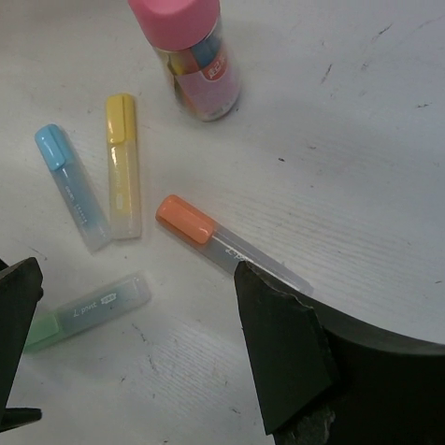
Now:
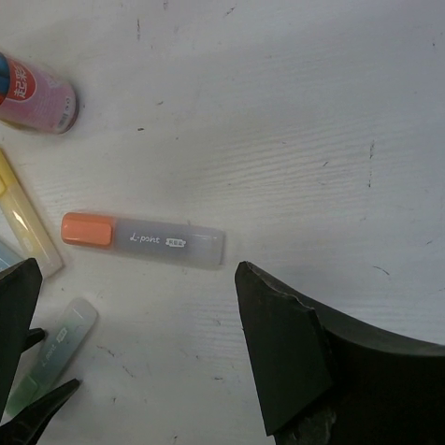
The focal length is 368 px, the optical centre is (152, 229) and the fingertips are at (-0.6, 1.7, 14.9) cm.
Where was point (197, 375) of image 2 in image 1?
[217, 398]
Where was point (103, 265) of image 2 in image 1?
[178, 257]
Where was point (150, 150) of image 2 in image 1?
[280, 183]
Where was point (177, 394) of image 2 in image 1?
[188, 405]
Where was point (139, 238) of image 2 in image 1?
[234, 254]
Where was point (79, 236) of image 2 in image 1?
[175, 222]
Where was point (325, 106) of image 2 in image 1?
out of view
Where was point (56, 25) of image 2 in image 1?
[249, 25]
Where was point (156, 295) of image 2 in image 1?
[216, 310]
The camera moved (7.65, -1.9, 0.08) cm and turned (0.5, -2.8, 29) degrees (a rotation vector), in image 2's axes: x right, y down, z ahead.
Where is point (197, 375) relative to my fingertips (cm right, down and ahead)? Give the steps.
In image 1: (217, 398)
Lens distortion: small
Without the rotation = (217, 398) rotated by (-0.5, 2.8, -29) degrees = (312, 346)
Shift in x = 312 − 197 = 115 px
Pixels from centre = 312 − 152 = 160 px
Depth = (focal length × move right − pixels from centre × move ahead) / shift = (368 × 7.65 − 160 × 0.08) / 115 = (2815.2 − 12.8) / 115 = 2802.4 / 115 = 24.4 cm
Right of the camera = (x − centre x) × depth / focal length = (197 − 152) × 24.4 / 368 = 3.0 cm
Down from the camera = (y − centre y) × depth / focal length = (375 − 229) × 24.4 / 368 = 9.7 cm
Offset = (right, down, depth) − fingertips = (3.0, 9.7, 24.4) − (-0.6, 1.7, 14.9) = (3.6, 8.0, 9.5) cm
Would the fingertips close on that exact spot? no
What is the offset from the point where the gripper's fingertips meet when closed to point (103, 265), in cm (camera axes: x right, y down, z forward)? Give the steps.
In image 1: (178, 257)
Lens distortion: small
Without the rotation = (178, 257) rotated by (-0.5, 2.8, -29) degrees = (207, 240)
Shift in x = 207 − 103 = 104 px
Pixels from centre = 207 − 152 = 55 px
Depth = (focal length × move right − pixels from centre × move ahead) / shift = (368 × 7.65 − 55 × 0.08) / 104 = (2815.2 − 4.4) / 104 = 2810.8 / 104 = 27.0 cm
Right of the camera = (x − centre x) × depth / focal length = (103 − 152) × 27.0 / 368 = -3.6 cm
Down from the camera = (y − centre y) × depth / focal length = (265 − 229) × 27.0 / 368 = 2.6 cm
Offset = (right, down, depth) − fingertips = (-3.6, 2.6, 27.0) − (-0.6, 1.7, 14.9) = (-3.0, 0.9, 12.1) cm
Would the fingertips close on that exact spot? no
